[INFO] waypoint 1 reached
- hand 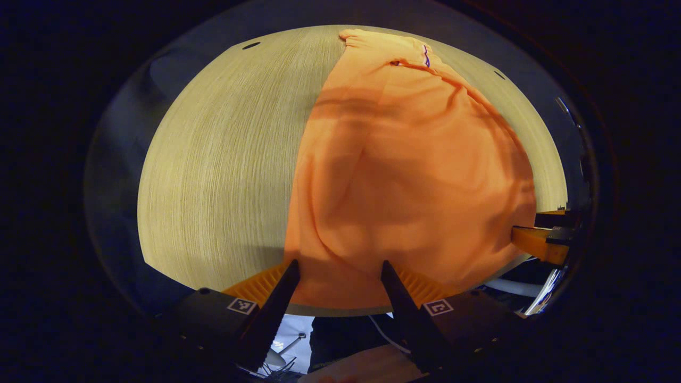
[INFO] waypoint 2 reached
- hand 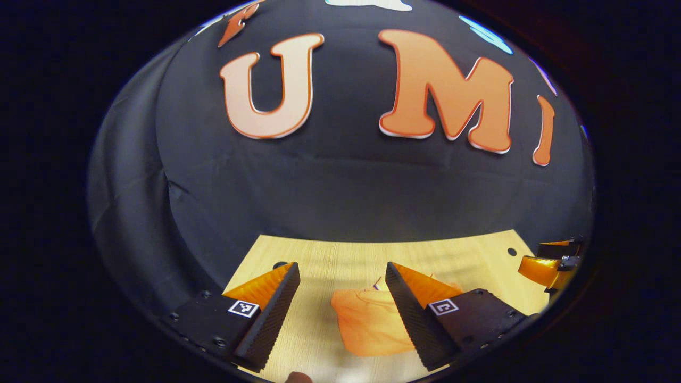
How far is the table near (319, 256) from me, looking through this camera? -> 536 mm
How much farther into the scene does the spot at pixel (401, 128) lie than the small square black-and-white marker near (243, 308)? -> 243 mm
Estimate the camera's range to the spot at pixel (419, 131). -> 299 mm
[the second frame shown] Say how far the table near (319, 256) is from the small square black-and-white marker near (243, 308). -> 501 mm
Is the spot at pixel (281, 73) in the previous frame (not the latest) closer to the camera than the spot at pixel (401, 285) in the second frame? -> No
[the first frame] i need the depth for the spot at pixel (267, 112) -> 185 mm
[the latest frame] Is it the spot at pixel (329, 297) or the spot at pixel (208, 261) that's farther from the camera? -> The spot at pixel (208, 261)
